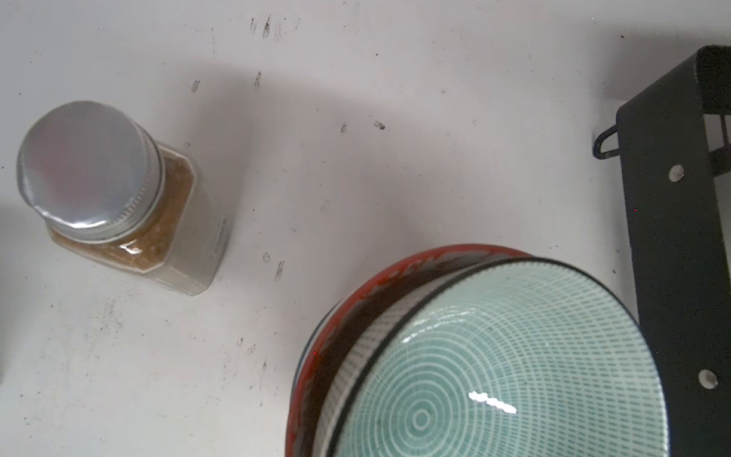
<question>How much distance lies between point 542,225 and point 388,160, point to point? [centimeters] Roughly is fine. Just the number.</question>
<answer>11</answer>
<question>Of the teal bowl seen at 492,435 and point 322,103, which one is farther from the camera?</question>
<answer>point 322,103</answer>
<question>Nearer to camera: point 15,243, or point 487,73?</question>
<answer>point 15,243</answer>
